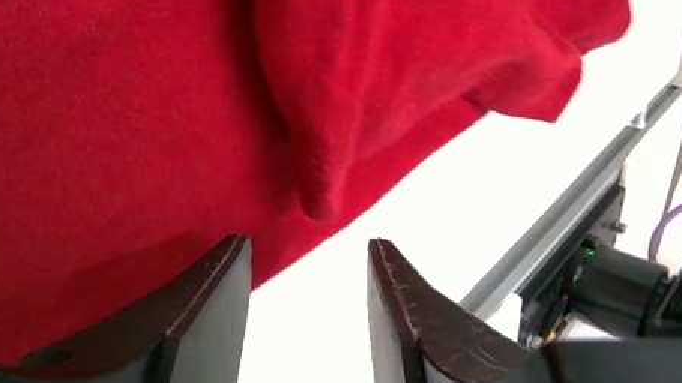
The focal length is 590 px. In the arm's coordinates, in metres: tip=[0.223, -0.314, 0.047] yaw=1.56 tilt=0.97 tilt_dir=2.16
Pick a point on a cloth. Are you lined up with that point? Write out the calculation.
Cloth: pixel (153, 36)
Going straight down, the gripper lands at: (232, 218)
Offset right in the image ≈ -0.020 m
Offset up in the image ≈ 0.053 m
Image right, in the arm's axes = (cos(yaw), sin(yaw)) = (cos(1.56), sin(1.56)) = (0.011, 1.000)
Image up, in the arm's axes = (-sin(yaw), cos(yaw)) = (-1.000, 0.011)
Move = offset right × image right + offset up × image up = -0.020 × (0.011, 1.000) + 0.053 × (-1.000, 0.011) = (-0.053, -0.019) m
New position = tip + move = (0.223, -0.314) + (-0.053, -0.019) = (0.170, -0.333) m
Distance to move = √((-0.053)² + (-0.019)²) = 0.056 m
Lined up (within 0.02 m)? 0.056 ≥ 0.02, so no
